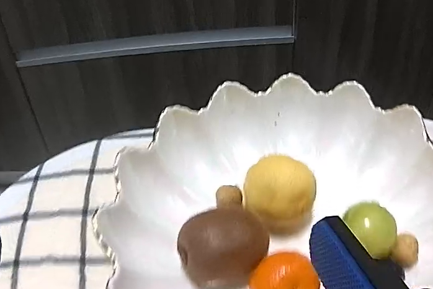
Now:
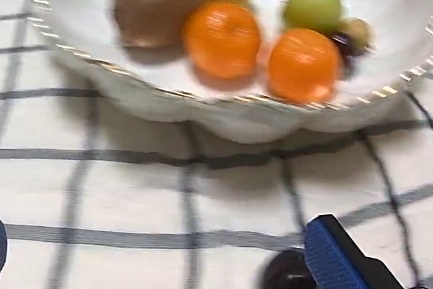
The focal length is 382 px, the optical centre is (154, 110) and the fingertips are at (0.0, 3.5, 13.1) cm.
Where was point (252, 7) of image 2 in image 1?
[311, 225]
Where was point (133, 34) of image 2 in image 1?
[197, 277]
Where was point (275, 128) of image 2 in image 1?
out of view
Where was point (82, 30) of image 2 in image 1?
[146, 266]
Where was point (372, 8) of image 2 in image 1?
[423, 211]
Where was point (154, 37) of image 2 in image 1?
[218, 279]
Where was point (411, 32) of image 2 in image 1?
out of view
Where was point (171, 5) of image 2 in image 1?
[234, 254]
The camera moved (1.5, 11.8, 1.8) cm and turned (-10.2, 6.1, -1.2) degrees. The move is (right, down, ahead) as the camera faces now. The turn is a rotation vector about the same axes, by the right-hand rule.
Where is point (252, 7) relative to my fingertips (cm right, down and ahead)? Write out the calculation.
In image 1: (311, 225)
Lens distortion: too large to triangulate
Depth by eye: about 30.5 cm
Right of the camera: about 8.2 cm
Down from the camera: about -8.7 cm
Offset = (right, down, depth) - fingertips = (8.2, -8.7, 30.5) - (0.0, 3.5, 13.1) = (8.2, -12.2, 17.4) cm
If I closed now, would that point be between the fingertips? no
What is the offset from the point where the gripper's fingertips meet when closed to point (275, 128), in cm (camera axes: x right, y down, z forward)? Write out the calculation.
In image 1: out of view, so can't triangulate
Depth by eye: about 16.4 cm
Right of the camera: about 5.4 cm
Down from the camera: about 0.8 cm
Offset = (right, down, depth) - fingertips = (5.4, 0.8, 16.4) - (0.0, 3.5, 13.1) = (5.4, -2.7, 3.3) cm
If I closed now, would that point be between the fingertips? no
